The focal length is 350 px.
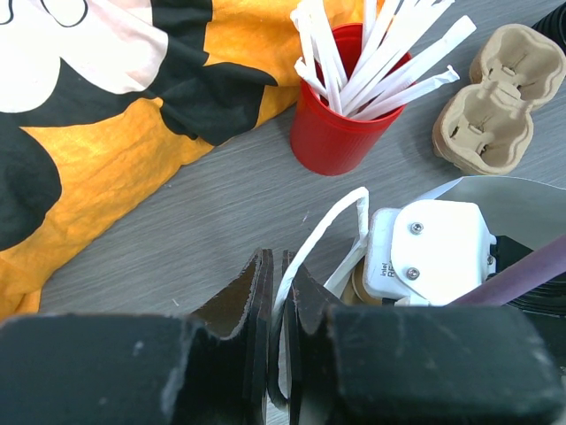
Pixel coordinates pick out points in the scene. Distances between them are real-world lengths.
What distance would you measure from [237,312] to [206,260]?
357mm

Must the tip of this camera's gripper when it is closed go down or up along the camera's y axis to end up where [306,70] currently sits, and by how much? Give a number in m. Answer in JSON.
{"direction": "up", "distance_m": 0.134}

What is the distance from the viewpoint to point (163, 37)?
0.287m

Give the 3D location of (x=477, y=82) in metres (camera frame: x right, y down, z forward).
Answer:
(0.251, -0.170, 0.446)

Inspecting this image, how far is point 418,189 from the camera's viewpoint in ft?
1.521

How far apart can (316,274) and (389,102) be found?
21.7cm

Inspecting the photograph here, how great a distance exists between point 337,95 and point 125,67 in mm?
200

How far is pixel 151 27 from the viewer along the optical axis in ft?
0.924

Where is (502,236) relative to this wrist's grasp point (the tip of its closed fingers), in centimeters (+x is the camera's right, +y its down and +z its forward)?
(11.9, -0.6, 3.2)

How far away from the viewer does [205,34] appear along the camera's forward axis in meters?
0.313

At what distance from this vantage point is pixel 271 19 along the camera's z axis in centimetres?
32.6

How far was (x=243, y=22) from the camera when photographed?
1.036 feet

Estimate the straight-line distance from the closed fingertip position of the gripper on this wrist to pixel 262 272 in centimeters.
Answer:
3.7

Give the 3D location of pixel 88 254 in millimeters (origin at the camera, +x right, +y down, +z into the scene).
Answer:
(-236, 49, 418)

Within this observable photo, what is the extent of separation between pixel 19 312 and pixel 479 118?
60.9cm

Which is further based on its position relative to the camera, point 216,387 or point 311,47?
point 311,47

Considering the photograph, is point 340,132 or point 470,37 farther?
point 470,37

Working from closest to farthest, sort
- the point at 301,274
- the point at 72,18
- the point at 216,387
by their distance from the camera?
the point at 216,387 < the point at 301,274 < the point at 72,18

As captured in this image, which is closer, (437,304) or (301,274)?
(301,274)

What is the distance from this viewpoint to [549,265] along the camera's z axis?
0.268 ft

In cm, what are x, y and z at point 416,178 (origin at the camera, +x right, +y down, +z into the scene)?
(17.8, -4.8, 46.7)

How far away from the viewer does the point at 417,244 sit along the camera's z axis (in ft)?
0.492

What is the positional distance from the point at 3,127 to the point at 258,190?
0.262 metres

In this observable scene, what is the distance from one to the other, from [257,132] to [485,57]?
12.02 inches

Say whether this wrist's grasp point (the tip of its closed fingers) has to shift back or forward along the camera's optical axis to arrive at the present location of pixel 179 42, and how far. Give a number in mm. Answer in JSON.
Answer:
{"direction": "forward", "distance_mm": 146}

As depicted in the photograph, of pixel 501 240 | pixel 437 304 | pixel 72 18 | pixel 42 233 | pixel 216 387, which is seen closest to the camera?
pixel 216 387

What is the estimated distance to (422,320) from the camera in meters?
0.034
